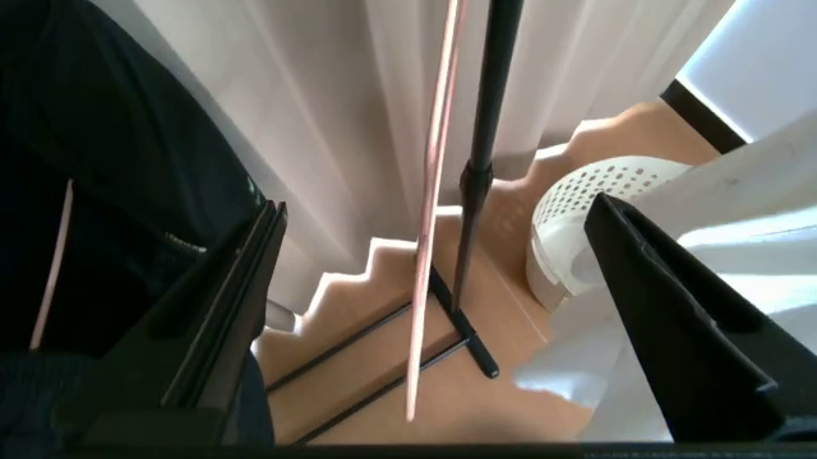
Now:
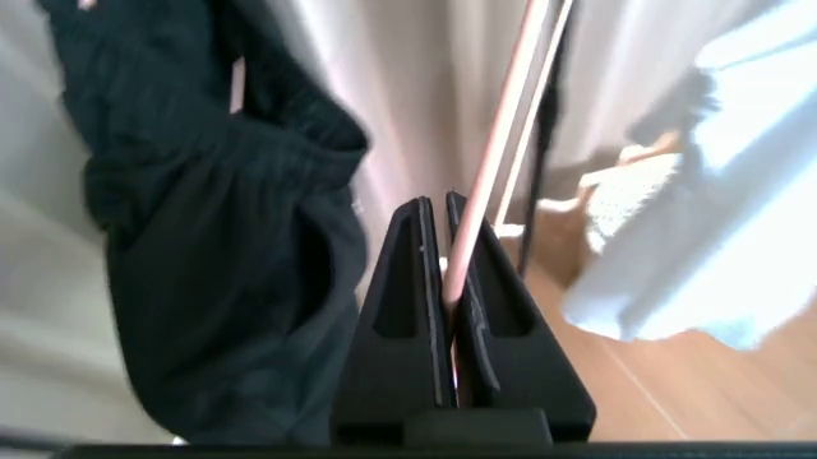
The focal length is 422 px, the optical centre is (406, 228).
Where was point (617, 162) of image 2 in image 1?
[572, 138]
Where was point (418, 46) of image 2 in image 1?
[336, 58]
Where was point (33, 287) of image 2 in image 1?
out of view
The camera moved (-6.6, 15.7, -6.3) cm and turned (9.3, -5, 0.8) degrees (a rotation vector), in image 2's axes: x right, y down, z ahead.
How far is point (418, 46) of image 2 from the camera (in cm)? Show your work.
Same point in image 1: (336, 58)
Lens distortion: small
Corrected for the turn = (336, 58) rotated by (-9.3, 5, -0.8) degrees = (374, 135)
Disparity in y = 135 - 46 = 89 px
Pixels from centre = 135 - 228 = -93 px
Depth = (focal length × move down - pixels from centre × move ahead) / disparity = (422 × 15.7 - (-93) × (-6.3)) / 89 = (6625.4 - 585.9) / 89 = 6039.5 / 89 = 67.9 cm
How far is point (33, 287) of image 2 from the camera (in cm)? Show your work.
Same point in image 1: out of view, so can't triangulate
Estimated depth ≈ 62.6 cm
